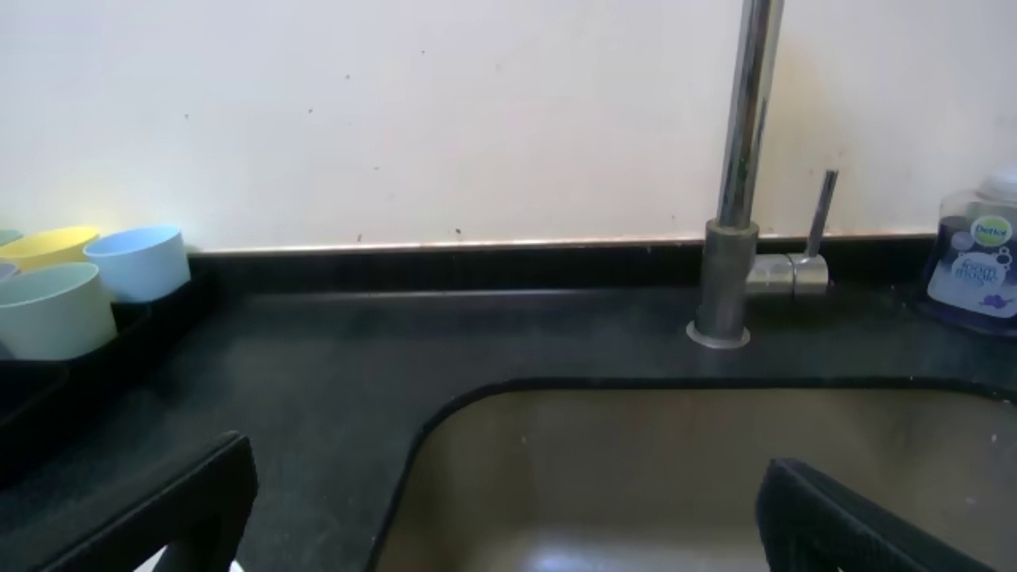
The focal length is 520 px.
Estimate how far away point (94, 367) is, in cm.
37.2
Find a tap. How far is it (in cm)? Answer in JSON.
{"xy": [739, 177], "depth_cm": 35.3}
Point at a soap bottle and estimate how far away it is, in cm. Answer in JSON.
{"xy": [973, 256], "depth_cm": 38.5}
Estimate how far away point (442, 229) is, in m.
0.496
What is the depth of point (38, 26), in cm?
44.0
